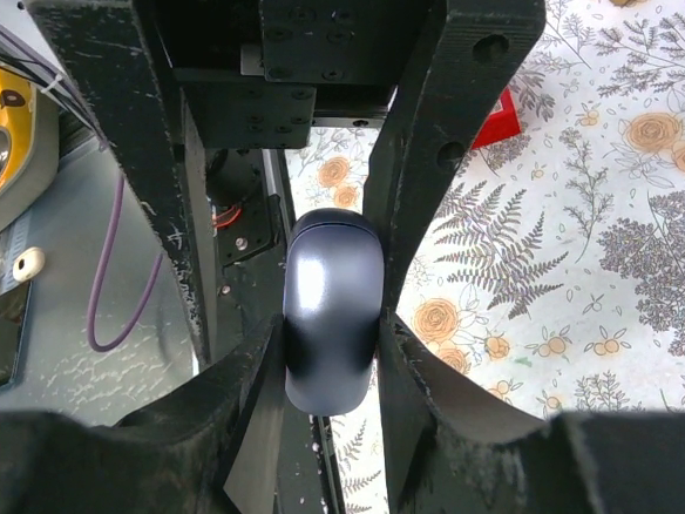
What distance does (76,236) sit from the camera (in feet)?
2.45

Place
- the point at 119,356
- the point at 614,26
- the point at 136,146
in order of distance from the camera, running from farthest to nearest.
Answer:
the point at 119,356, the point at 614,26, the point at 136,146

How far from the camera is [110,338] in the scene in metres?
0.61

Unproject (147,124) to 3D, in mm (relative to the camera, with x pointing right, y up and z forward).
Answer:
(-47, 32, 121)

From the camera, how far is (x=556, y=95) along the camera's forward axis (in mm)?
478

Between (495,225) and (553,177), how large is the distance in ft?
0.21

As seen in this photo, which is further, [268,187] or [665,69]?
[268,187]

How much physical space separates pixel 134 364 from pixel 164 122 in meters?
0.52

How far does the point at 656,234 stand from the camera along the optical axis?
1.266 feet

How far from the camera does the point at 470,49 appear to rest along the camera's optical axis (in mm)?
109

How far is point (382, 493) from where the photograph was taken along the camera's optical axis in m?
0.39

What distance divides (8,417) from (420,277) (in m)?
0.44

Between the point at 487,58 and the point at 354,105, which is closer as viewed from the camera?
the point at 487,58

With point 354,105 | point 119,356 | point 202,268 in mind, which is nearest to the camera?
point 202,268

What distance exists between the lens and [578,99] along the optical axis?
467mm

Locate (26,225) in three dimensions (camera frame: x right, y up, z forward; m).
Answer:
(-0.527, 0.052, 0.830)

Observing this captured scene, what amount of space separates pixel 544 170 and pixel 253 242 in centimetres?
30.5

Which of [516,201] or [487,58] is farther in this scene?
[516,201]

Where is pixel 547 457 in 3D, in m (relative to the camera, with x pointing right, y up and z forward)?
(0.014, -0.013, 0.034)

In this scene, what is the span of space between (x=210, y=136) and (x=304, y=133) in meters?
0.03

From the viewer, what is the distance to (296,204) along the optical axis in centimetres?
57.1

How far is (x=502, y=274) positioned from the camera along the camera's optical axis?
1.401 feet
